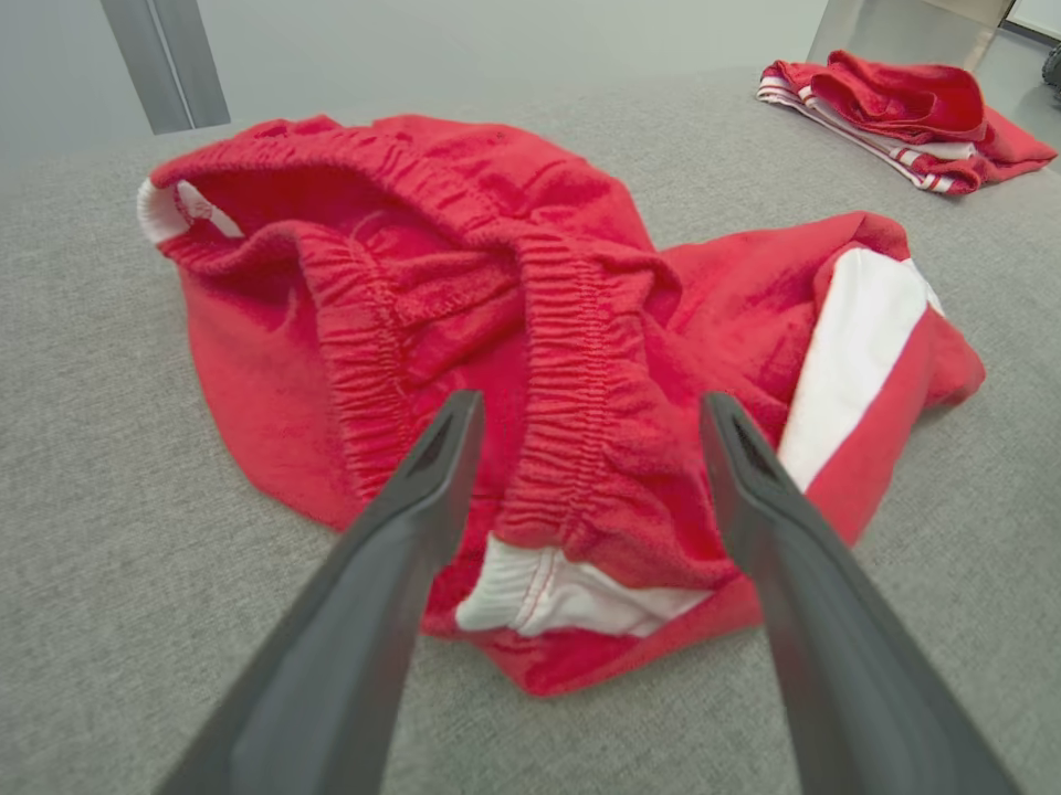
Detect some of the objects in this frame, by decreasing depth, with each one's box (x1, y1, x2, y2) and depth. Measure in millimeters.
red and white cloth: [757, 51, 1057, 194], 348 mm
red and white cloth: [137, 116, 984, 696], 128 mm

